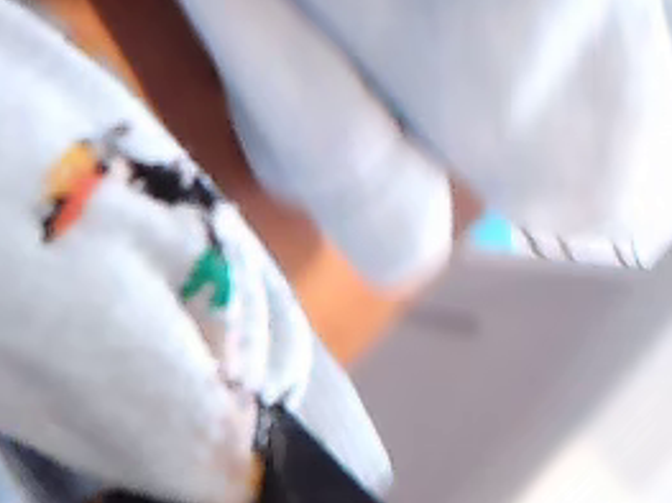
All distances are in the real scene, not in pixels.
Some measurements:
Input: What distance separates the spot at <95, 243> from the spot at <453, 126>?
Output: 9.8 centimetres
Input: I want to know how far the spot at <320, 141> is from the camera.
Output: 18.8 centimetres
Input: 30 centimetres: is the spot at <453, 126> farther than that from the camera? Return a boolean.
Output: false
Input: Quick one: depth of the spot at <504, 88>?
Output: 18.7 centimetres
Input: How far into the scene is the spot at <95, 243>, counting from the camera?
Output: 10.6 centimetres
